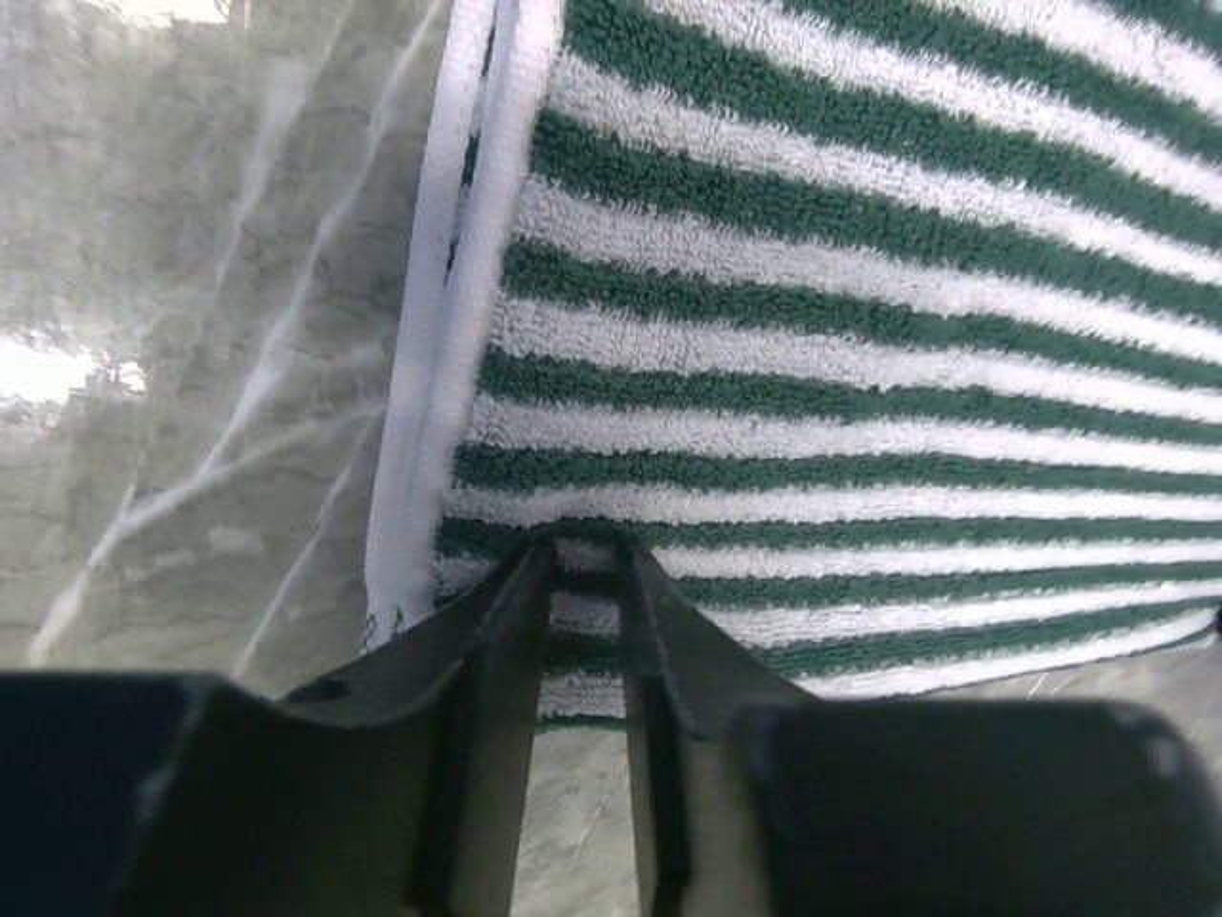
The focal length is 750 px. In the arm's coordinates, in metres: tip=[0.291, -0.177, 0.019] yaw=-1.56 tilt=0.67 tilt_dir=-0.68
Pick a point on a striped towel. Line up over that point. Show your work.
Striped towel: pixel (821, 297)
Going straight down, the gripper lands at: (578, 552)
Error right in the picture ~ 0.051 m
Error up in the picture ~ 0.047 m
Picture right, in the arm's axes = (cos(yaw), sin(yaw)) = (cos(-1.56), sin(-1.56)) = (0.011, -1.000)
Picture up, in the arm's axes = (-sin(yaw), cos(yaw)) = (1.000, 0.011)
Move = error right * picture right + error up * picture up = 0.051 * (0.011, -1.000) + 0.047 * (1.000, 0.011) = (0.048, -0.050) m
Target = tip + move = (0.291, -0.177) + (0.048, -0.050) = (0.339, -0.227) m
Distance to move = sqrt(0.048**2 + (-0.050)**2) = 0.069 m
Lined up before moving (within 0.02 m)? 0.069 >= 0.02, so no
